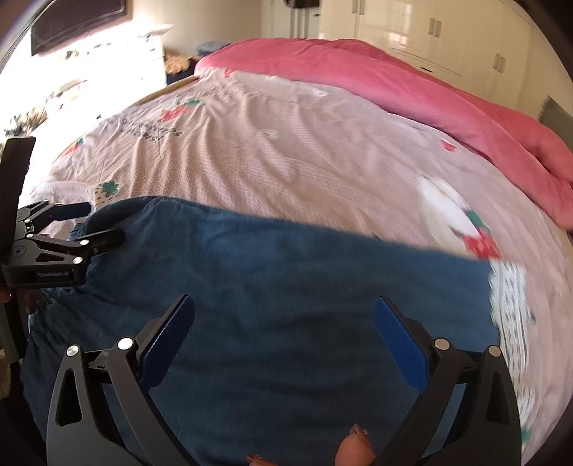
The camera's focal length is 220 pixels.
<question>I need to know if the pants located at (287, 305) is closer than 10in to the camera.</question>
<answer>yes</answer>
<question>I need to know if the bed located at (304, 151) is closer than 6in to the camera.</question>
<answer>no</answer>
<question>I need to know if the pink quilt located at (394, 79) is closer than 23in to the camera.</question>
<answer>yes</answer>
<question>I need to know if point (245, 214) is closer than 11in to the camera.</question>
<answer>yes</answer>
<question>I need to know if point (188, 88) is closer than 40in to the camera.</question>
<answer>yes</answer>
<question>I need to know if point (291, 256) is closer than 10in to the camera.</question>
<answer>yes</answer>
